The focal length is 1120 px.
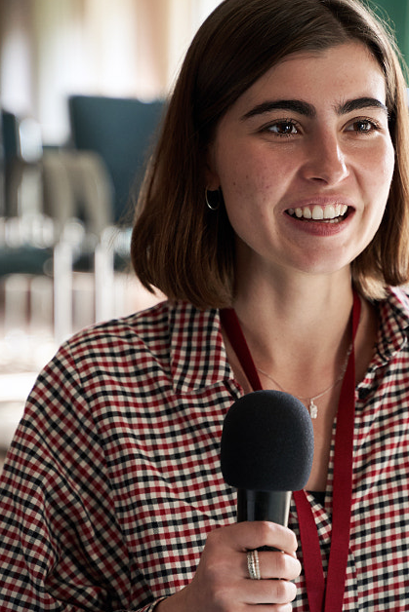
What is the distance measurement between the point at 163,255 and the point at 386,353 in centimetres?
25

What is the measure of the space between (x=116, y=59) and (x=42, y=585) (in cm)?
657

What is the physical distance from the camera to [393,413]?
1102mm

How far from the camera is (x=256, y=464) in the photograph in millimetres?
726

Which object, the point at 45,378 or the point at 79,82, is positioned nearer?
the point at 45,378

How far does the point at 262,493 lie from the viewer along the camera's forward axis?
0.72 meters

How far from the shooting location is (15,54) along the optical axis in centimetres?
884

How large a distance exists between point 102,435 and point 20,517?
0.36 ft

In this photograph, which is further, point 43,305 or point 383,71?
point 43,305

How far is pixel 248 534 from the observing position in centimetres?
71

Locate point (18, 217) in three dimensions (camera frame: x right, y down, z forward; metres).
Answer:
(-0.62, -0.29, 3.80)

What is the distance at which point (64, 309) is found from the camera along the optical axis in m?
3.69

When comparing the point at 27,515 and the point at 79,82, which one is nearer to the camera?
the point at 27,515

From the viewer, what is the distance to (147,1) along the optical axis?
22.5ft

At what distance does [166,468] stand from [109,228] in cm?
233

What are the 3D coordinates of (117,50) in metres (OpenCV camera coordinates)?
(-0.56, -1.65, 7.33)

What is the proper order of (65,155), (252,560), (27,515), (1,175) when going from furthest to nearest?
1. (1,175)
2. (65,155)
3. (27,515)
4. (252,560)

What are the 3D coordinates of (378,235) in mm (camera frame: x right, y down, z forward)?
(191, -78, 1226)

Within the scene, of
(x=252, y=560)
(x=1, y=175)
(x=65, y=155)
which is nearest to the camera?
(x=252, y=560)

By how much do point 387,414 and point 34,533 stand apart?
0.36 meters

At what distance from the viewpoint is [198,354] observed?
109cm

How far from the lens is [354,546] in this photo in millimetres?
1056

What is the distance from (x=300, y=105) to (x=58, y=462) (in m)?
0.41
